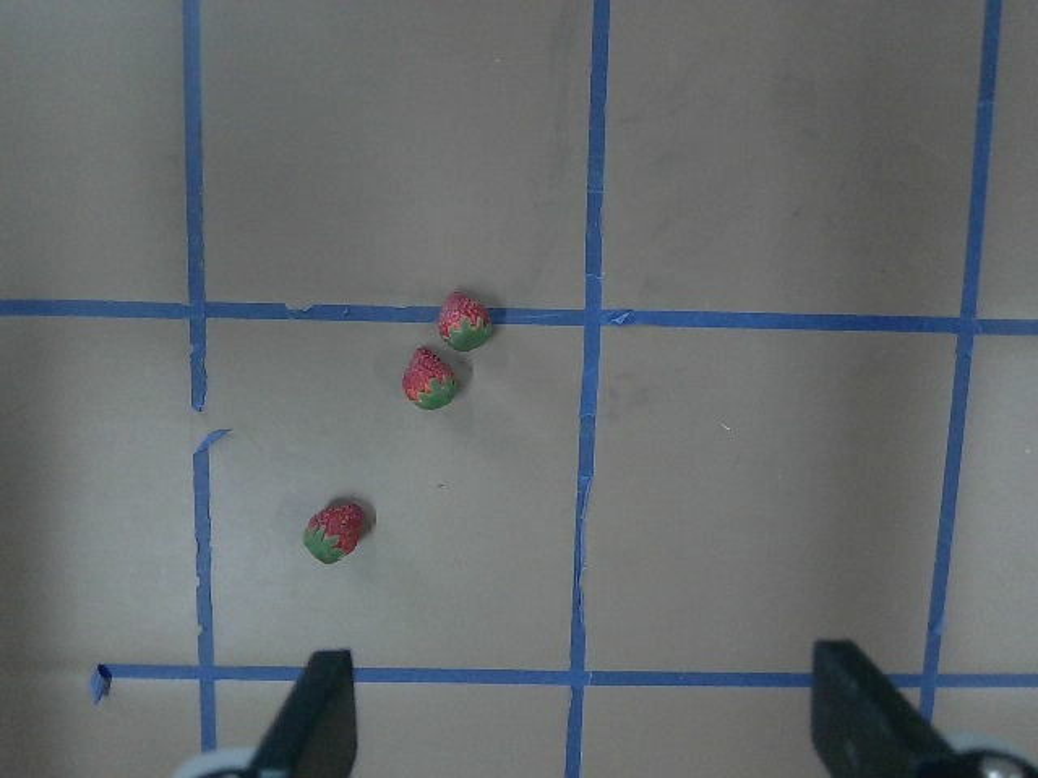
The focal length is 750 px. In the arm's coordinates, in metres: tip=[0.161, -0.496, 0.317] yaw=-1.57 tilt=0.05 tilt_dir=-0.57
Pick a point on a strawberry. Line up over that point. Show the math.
Strawberry: at (463, 315)
Going straight down, the gripper lands at: (533, 450)
Gap right in the picture ≈ -0.040 m
Gap up in the picture ≈ 0.085 m
Picture right, in the arm's axes = (cos(yaw), sin(yaw)) = (cos(-1.57), sin(-1.57)) = (0.001, -1.000)
Picture up, in the arm's axes = (-sin(yaw), cos(yaw)) = (1.000, 0.001)
Move = gap right × picture right + gap up × picture up = -0.040 × (0.001, -1.000) + 0.085 × (1.000, 0.001) = (0.085, 0.040) m
Target = tip + move = (0.161, -0.496) + (0.085, 0.040) = (0.246, -0.456) m
Distance to move = √(0.085² + 0.040²) = 0.094 m
Lined up already (within 0.02 m)? 0.094 ≥ 0.02, so no
